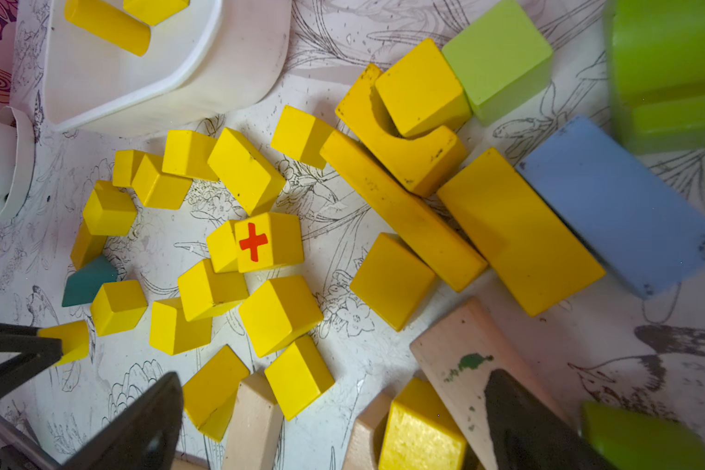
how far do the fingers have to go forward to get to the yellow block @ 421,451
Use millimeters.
10 mm.

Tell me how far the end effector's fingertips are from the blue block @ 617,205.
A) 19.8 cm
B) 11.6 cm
B

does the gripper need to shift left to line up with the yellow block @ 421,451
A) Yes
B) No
B

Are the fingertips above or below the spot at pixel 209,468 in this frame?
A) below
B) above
B

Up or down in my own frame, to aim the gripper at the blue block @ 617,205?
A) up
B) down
A

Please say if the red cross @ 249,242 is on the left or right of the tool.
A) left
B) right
A

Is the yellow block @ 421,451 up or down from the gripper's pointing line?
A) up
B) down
B

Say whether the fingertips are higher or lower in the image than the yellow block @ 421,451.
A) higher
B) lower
A

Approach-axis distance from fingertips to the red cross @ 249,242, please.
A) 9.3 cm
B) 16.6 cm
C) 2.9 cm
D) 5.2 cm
A

